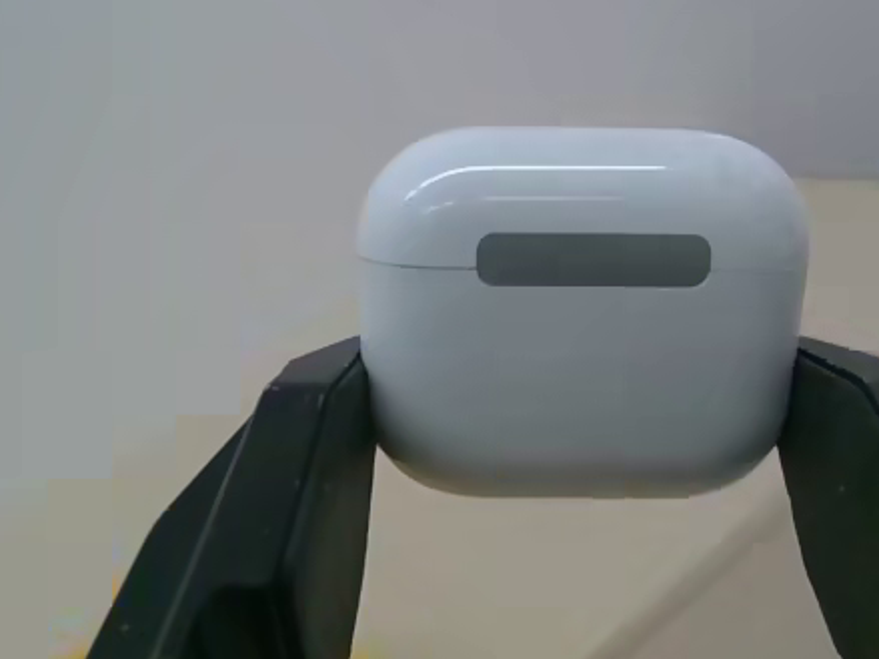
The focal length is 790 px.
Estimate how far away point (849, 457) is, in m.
0.077
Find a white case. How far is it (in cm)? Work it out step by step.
Position in the image: (583, 293)
Edge pixels: (363, 312), (799, 312)
Apparent size = 799 − 363 = 436 px
Physical size ≈ 4.8 cm
Depth = focal length × physical size ÷ apparent size = 790 × 4.8 ÷ 436 = 8.7 cm
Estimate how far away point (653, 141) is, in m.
0.086
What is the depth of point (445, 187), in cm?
8.3
